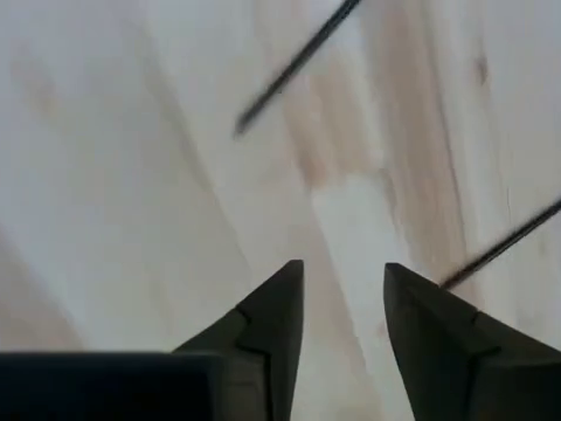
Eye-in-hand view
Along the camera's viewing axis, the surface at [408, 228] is 20.6 cm out.
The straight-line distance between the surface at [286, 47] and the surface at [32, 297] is 16.9 cm.
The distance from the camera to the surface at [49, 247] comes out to 18.4 cm.
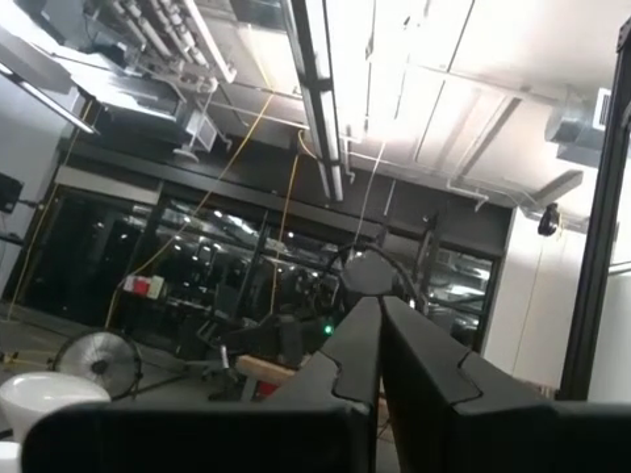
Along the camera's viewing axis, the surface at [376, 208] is 479.6 cm out.
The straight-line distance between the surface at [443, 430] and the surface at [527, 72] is 317.6 cm.
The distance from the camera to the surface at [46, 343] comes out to 413.5 cm.
